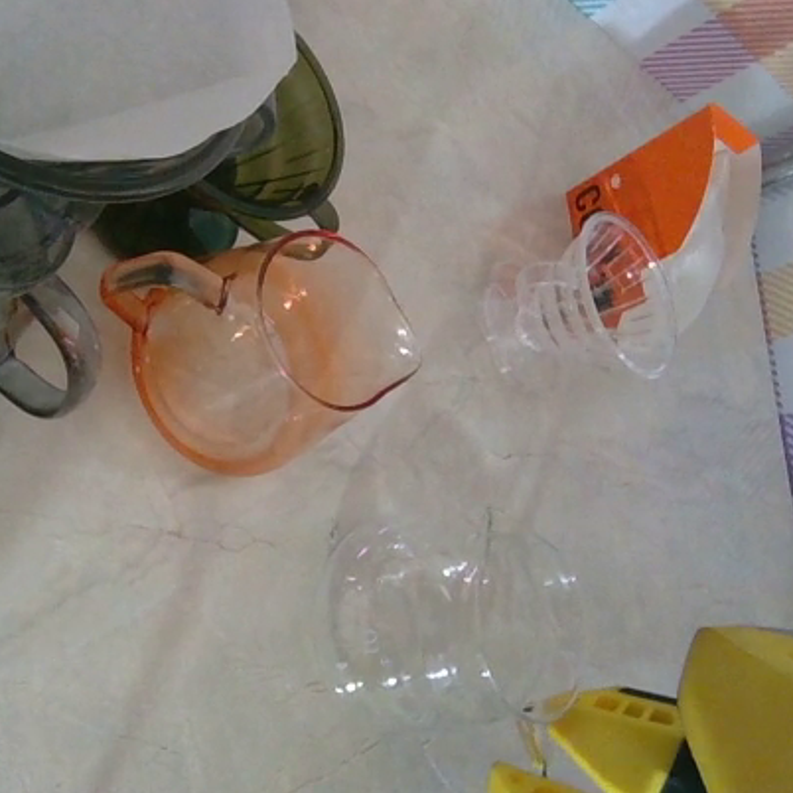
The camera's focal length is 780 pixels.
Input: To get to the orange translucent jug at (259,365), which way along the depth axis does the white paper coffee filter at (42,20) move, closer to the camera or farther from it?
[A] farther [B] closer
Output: [A] farther
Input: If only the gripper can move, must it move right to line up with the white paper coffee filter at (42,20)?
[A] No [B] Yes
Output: [A] No
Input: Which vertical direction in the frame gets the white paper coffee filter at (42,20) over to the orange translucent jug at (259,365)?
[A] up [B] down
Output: [B] down
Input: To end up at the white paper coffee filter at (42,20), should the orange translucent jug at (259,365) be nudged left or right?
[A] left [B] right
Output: [A] left
